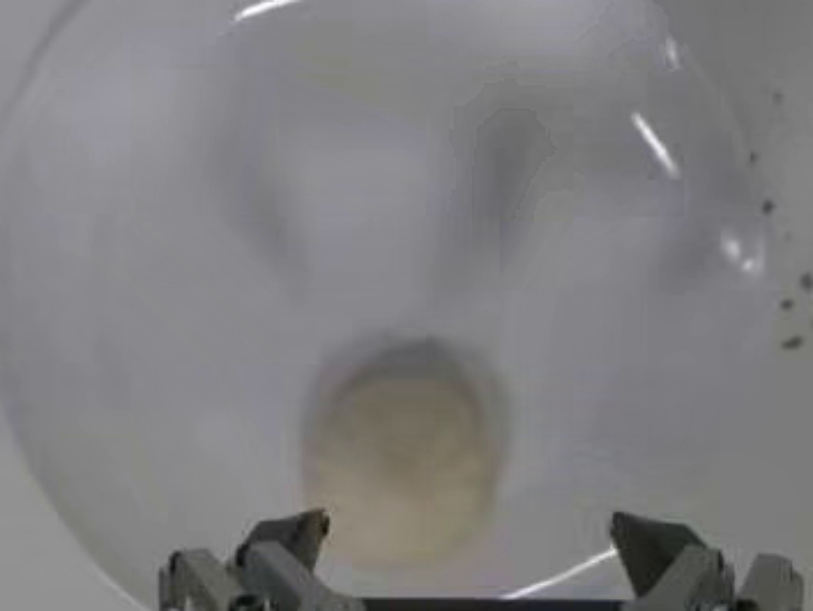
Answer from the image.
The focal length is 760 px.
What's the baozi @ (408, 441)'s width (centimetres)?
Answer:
about 8.3 centimetres
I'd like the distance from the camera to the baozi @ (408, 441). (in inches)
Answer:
about 12.9 inches
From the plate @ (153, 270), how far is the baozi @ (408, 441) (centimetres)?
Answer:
about 12.8 centimetres
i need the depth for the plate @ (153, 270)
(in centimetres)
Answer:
about 30.6 centimetres
